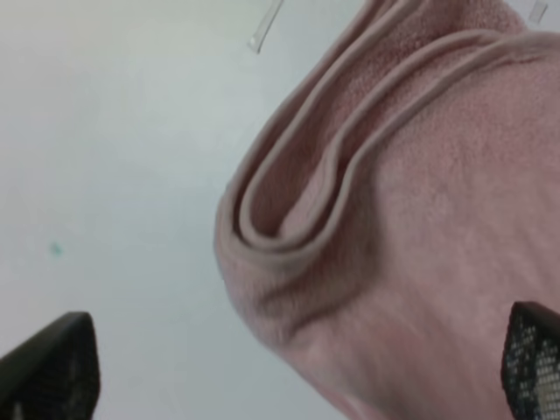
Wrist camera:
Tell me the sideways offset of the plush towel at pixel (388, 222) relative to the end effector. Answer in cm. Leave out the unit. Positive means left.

-4.9

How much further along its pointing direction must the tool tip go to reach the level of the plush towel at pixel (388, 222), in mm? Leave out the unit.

132

